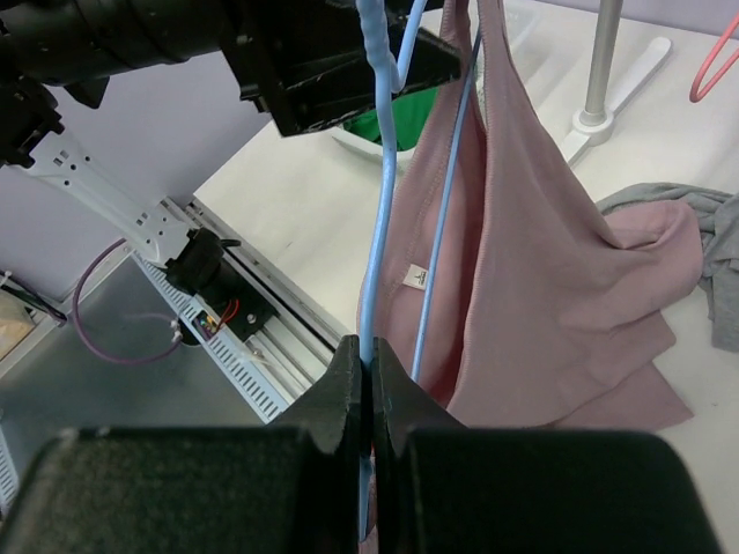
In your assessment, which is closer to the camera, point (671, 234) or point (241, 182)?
point (671, 234)

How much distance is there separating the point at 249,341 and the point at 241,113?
0.511 metres

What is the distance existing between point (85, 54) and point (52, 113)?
311 mm

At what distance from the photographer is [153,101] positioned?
0.800m

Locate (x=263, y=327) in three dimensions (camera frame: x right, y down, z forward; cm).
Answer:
(-16.0, 7.7, 68.1)

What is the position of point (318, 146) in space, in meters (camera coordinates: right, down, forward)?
(-0.094, -0.242, 0.841)

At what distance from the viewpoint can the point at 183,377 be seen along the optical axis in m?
0.684

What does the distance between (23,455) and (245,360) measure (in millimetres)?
403

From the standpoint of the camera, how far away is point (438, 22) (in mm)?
820

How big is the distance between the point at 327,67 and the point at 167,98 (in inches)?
29.30

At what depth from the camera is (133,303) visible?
0.796 metres

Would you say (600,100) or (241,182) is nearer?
(600,100)

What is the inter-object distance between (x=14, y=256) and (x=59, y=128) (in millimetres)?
434

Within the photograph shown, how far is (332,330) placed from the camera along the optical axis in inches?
25.34

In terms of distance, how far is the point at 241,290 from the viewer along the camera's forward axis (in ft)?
2.348

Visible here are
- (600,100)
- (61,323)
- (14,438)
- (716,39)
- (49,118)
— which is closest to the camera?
(49,118)

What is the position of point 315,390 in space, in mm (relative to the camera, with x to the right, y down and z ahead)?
(-11, 23, 93)

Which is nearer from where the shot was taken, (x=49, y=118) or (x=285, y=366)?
(x=49, y=118)

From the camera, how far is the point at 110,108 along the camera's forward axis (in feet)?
2.488

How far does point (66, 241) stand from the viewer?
2.677 ft

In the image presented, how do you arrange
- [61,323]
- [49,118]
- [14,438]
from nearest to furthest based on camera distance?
[49,118] < [14,438] < [61,323]

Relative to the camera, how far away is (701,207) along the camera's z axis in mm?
520

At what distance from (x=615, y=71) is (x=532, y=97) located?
0.425 ft
